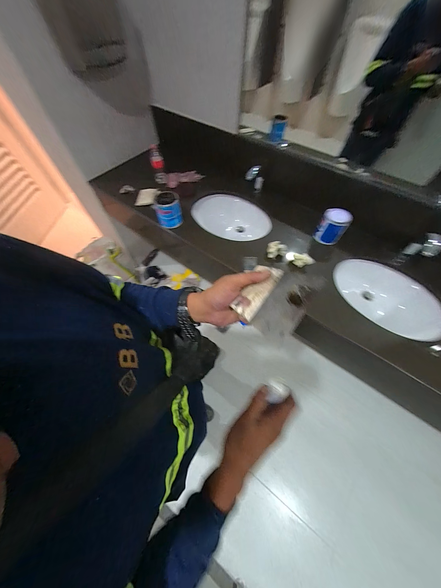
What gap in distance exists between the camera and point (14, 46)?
2.464ft

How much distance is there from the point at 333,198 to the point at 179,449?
1.212 meters

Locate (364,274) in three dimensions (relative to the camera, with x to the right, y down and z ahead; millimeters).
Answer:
(717, -99, 966)

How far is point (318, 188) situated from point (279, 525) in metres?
1.821

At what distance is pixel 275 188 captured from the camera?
109.2cm

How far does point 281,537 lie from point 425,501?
2.739 feet

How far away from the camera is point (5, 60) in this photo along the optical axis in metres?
0.784

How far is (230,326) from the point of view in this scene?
5.273ft

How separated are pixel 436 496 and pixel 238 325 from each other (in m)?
1.479

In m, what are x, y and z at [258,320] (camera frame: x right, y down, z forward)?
(0.054, 0.037, 0.271)

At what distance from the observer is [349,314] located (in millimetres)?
792

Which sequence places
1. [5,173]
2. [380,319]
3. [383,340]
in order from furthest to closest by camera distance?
[5,173] → [380,319] → [383,340]

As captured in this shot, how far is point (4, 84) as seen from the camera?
33.73 inches

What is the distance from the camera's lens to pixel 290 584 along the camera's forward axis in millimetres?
950

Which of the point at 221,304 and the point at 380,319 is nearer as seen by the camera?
the point at 221,304

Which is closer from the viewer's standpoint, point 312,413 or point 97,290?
point 97,290

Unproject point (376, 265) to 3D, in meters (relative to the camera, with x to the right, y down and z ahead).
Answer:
(0.751, -0.136, 0.935)

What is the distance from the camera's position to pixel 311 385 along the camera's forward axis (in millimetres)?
1466

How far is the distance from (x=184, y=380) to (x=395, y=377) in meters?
1.580

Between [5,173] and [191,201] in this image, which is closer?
[191,201]

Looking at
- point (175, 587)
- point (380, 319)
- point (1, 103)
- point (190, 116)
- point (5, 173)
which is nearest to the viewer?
point (175, 587)

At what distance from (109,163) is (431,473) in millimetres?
2778

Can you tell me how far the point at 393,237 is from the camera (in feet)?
2.851
